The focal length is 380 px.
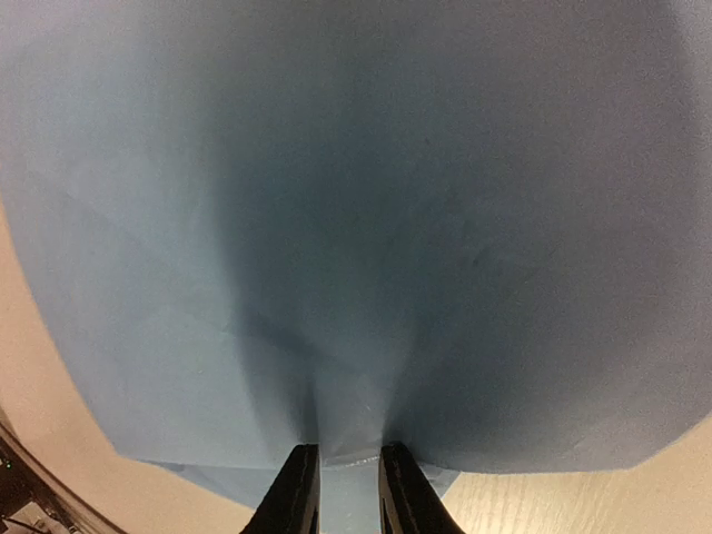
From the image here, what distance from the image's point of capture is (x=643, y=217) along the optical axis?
71 mm

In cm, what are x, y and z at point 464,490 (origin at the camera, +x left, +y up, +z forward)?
(-3.7, -7.1, 10.5)

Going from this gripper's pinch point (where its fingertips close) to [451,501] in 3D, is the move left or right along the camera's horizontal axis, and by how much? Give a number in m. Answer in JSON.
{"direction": "right", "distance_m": 0.018}

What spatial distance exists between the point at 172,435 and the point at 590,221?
7.00 inches

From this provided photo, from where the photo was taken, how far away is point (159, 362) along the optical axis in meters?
0.139

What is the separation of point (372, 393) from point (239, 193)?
69 mm

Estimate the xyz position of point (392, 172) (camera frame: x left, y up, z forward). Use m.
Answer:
(-0.011, 0.023, 0.089)

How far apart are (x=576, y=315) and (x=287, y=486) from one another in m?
0.077

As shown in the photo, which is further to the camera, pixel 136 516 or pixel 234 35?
pixel 136 516

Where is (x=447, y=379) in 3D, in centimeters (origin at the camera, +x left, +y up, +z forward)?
(-2.7, -3.0, 9.7)

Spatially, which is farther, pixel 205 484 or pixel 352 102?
pixel 205 484

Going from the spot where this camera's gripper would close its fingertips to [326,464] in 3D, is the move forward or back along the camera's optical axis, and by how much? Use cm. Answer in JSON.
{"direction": "forward", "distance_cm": 2.3}

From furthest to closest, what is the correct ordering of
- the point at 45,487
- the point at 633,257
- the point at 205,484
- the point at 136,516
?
the point at 45,487 → the point at 136,516 → the point at 205,484 → the point at 633,257

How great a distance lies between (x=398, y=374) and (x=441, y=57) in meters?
0.081

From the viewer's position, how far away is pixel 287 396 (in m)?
0.117

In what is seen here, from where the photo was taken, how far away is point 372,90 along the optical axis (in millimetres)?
85

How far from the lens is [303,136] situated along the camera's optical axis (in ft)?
0.310

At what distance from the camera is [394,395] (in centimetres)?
10.3

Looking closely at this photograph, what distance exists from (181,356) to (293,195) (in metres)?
0.078

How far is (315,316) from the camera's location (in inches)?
4.20

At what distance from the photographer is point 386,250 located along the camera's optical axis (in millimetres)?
95

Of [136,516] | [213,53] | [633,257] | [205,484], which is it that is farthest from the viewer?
[136,516]

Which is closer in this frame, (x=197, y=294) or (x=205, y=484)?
(x=197, y=294)

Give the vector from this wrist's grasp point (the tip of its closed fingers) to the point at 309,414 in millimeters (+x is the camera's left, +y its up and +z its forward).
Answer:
(14, 5, 22)

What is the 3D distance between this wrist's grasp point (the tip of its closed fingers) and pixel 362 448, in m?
0.018

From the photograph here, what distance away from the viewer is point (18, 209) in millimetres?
155

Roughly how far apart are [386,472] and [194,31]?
0.458ft
